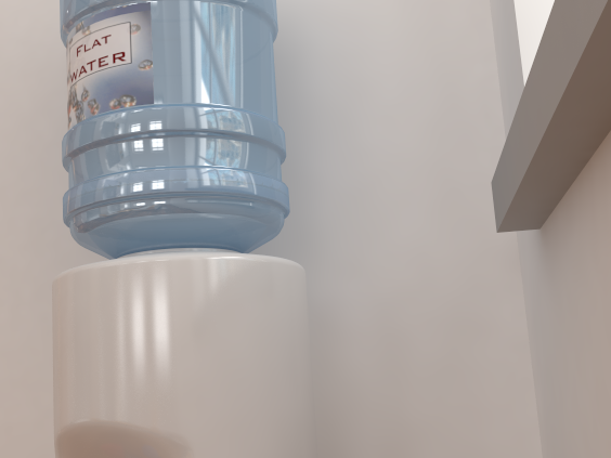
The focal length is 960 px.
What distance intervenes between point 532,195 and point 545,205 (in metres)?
0.08

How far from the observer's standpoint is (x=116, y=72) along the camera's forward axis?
4.83ft

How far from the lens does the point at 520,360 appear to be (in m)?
1.74

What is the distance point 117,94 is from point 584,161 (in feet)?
2.36

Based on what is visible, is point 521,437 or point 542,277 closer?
point 542,277

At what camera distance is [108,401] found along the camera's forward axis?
1352 mm

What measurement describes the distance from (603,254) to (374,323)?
77 centimetres

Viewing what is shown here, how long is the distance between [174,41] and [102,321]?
0.44 meters

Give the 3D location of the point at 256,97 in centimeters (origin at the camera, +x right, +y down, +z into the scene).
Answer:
(-8, -21, 153)

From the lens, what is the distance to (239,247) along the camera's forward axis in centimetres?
154

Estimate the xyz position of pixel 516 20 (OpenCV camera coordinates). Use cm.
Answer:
(34, -33, 155)

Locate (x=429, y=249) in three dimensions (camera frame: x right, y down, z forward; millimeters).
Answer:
(230, 38, 1798)

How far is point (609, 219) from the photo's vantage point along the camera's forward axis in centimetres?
101

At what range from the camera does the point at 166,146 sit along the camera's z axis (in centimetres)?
144

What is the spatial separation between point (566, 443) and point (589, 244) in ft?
1.41

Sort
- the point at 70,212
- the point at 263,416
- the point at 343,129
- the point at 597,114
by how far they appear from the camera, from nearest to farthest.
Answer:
the point at 597,114 < the point at 263,416 < the point at 70,212 < the point at 343,129

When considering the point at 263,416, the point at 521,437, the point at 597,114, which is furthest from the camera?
the point at 521,437

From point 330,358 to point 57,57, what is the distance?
830 mm

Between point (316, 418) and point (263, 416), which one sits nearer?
point (263, 416)

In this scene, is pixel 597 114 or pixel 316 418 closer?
pixel 597 114

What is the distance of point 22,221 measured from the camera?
6.21 feet

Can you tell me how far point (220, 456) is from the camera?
133 cm

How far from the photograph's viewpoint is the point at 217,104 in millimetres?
1471
